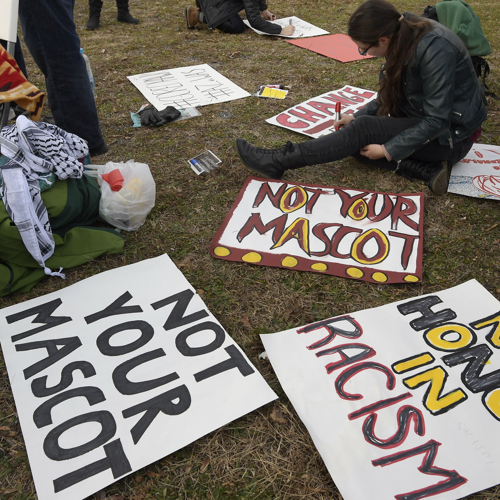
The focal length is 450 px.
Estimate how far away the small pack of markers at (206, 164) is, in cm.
269.5
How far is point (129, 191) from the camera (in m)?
2.19
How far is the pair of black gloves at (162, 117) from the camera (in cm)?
313.3
